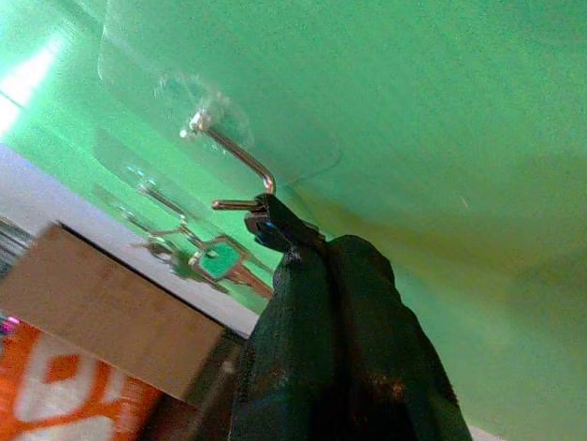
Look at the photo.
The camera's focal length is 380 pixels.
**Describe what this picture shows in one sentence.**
Dark gripper fingers are reaching up to a metal hook on a green surface, with more hooks and some keys hanging nearby and a brown box and an orange and white item at the lower left.

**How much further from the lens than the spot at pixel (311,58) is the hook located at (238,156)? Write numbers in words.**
three centimetres

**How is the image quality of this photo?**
Grainy and somewhat blurry

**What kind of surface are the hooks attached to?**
They are attached to a smooth green surface, using clear backing plates.

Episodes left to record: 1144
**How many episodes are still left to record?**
There are 1144 episodes left to record.

